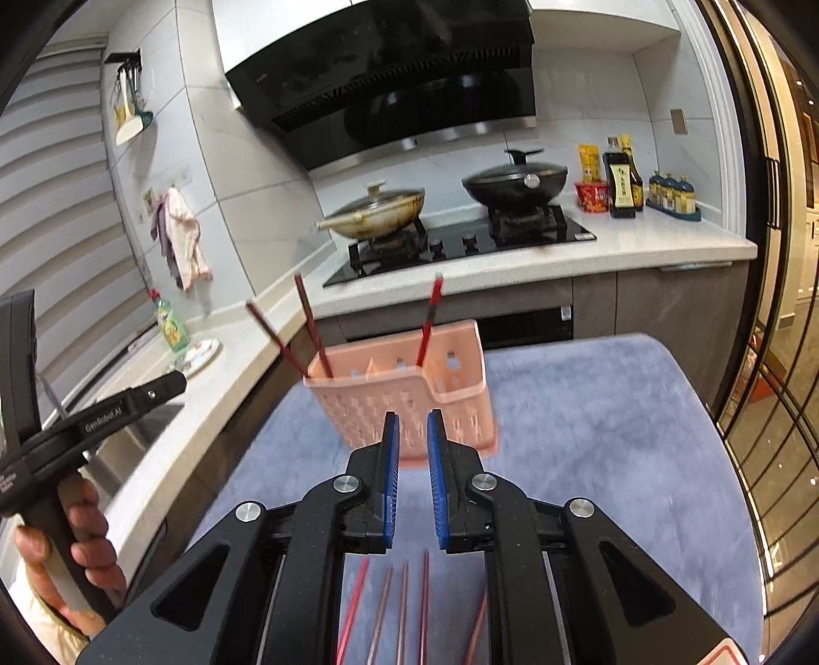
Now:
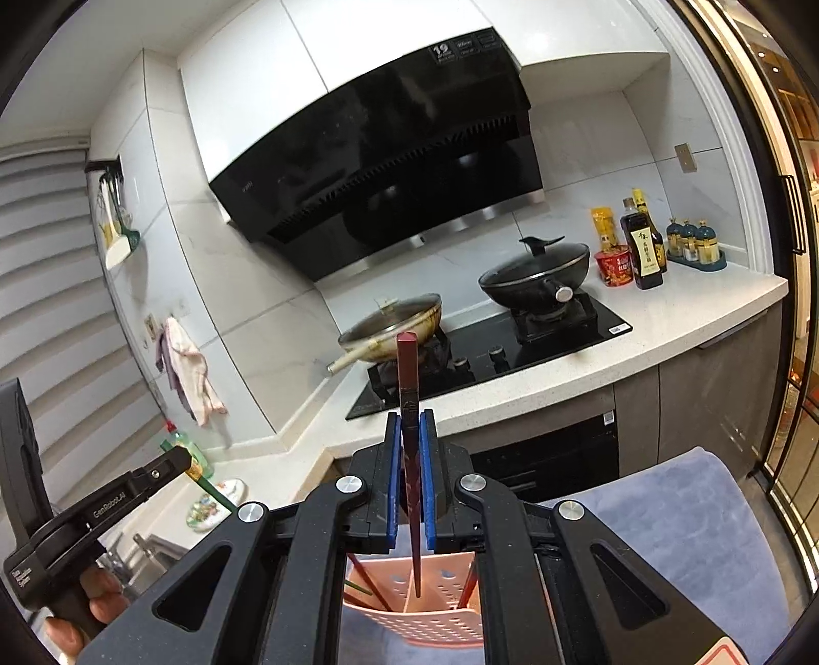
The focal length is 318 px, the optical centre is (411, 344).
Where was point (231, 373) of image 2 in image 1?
[222, 237]
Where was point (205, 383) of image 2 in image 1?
[195, 249]
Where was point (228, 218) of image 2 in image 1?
[238, 104]
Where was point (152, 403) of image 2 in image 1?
[138, 278]
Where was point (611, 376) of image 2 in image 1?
[571, 269]
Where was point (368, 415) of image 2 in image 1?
[342, 282]
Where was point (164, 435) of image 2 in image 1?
[147, 306]
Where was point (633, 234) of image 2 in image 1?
[612, 168]
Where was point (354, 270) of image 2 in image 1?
[346, 164]
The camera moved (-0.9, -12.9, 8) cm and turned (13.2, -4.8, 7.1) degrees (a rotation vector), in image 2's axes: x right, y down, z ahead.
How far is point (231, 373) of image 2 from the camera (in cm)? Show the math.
In image 1: (222, 237)
Lens distortion: too large to triangulate
Depth ~ 72.7 cm
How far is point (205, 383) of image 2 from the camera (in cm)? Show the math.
In image 1: (195, 249)
Lens distortion: too large to triangulate
Depth ~ 74.5 cm
